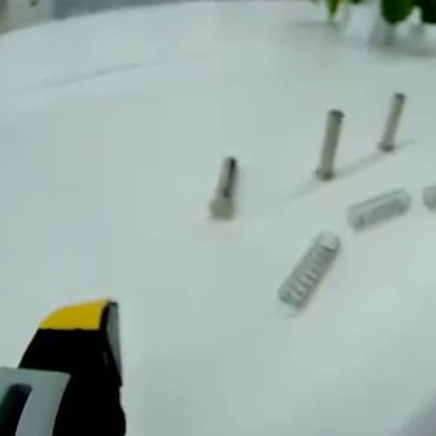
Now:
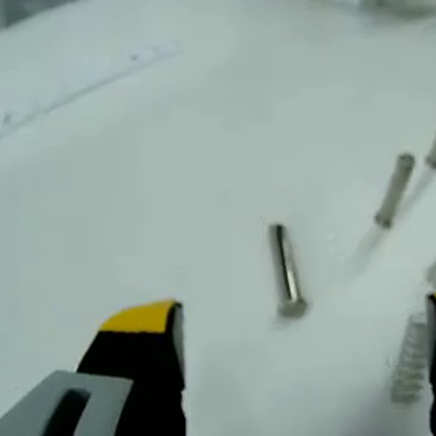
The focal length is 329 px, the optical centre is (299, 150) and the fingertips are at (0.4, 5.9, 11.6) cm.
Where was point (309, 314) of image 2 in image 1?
[238, 219]
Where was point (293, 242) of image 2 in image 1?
[241, 174]
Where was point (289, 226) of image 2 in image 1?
[242, 164]
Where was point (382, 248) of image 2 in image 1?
[316, 193]
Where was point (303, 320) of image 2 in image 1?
[232, 223]
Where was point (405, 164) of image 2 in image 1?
[336, 119]
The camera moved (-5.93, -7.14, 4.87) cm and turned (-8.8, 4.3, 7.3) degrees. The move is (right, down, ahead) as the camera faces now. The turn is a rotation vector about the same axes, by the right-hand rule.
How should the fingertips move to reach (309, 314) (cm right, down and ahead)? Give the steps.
In image 1: (238, 219)
Lens distortion: too large to triangulate
Estimated depth ≈ 16.9 cm
Right of the camera ≈ 0.6 cm
Down from the camera ≈ 9.3 cm
From the fingertips = (right, down, depth) − fingertips = (0.6, 9.3, 16.9) − (0.4, 5.9, 11.6) = (0.2, 3.4, 5.3) cm
Between the fingers? no
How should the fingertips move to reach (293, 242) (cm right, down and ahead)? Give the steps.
In image 1: (241, 174)
Lens distortion: small
Without the rotation = (241, 174) rotated by (8.8, -4.3, -7.3) degrees = (216, 132)
Disparity in y = 132 − 242 = -110 px
Pixels from centre = 132 − 150 = -18 px
Depth = (focal length × move down − pixels from centre × move ahead) / disparity = (329 × (-7.14) − (-18) × 4.87) / (-110) = (-2349.06 − (-87.66)) / (-110) = -2261.4 / (-110) = 20.6 cm
Right of the camera ≈ -0.4 cm
Down from the camera ≈ 5.9 cm
From the fingertips = (right, down, depth) − fingertips = (-0.4, 5.9, 20.6) − (0.4, 5.9, 11.6) = (-0.8, 0.0, 9.0) cm
Between the fingers? no
